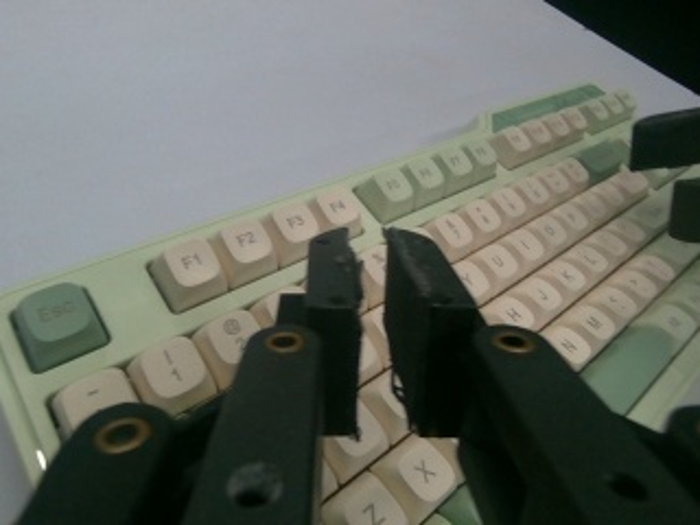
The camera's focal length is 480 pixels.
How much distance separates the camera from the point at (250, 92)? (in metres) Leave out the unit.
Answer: 0.268
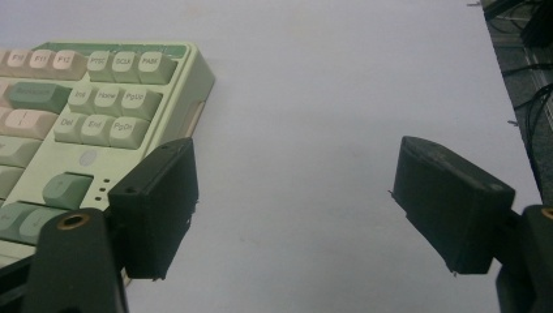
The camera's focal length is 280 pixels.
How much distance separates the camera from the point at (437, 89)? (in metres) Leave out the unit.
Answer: 0.184
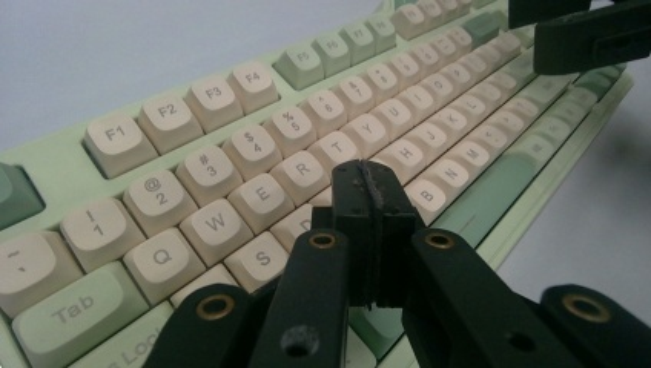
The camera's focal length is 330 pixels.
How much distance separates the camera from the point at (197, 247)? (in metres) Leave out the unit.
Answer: 0.106
